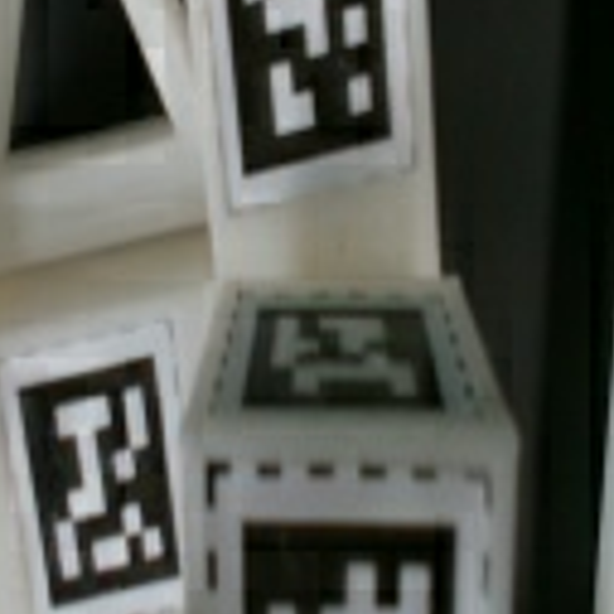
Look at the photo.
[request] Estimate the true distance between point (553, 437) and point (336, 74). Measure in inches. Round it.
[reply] Approx. 5 in
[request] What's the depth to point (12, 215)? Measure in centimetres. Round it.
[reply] Approx. 12 cm
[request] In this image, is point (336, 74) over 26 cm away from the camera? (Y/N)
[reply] N
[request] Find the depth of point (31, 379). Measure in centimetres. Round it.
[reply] Approx. 12 cm
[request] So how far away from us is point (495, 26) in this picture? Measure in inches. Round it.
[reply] Approx. 8 in
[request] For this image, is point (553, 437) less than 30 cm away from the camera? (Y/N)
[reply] Y
